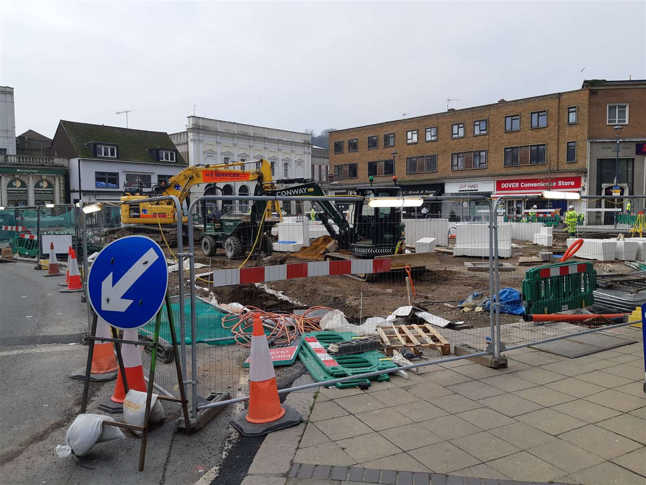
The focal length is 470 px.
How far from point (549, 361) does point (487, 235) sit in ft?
41.5

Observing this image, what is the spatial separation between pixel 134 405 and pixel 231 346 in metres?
2.61

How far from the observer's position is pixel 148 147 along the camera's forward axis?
166 ft

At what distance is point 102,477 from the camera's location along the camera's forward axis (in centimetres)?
358

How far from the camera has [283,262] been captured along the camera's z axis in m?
13.8

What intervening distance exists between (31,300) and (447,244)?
644 inches

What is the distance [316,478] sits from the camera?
3.42 meters

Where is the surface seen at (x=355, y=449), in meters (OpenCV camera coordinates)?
(0.27, 1.69, 3.81)

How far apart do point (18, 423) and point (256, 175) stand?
15072 millimetres

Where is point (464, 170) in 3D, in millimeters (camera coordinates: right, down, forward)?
(13859, -7028, 45562)

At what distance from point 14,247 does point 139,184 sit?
5916 millimetres

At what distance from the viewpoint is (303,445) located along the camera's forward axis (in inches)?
153

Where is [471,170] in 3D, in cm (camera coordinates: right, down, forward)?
(1432, -691, 4509)

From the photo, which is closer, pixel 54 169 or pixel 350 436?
pixel 350 436

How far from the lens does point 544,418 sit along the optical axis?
4.36 m

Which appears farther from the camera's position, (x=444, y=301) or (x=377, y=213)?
(x=377, y=213)

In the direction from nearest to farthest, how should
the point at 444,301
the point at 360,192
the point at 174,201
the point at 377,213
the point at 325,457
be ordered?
the point at 325,457 → the point at 174,201 → the point at 444,301 → the point at 377,213 → the point at 360,192

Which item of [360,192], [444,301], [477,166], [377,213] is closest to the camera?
[444,301]

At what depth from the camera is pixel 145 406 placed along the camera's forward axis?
406 centimetres

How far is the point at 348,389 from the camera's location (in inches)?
201

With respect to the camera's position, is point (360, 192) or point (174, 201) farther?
point (360, 192)

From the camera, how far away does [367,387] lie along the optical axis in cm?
510

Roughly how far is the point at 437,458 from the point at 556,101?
42.4m
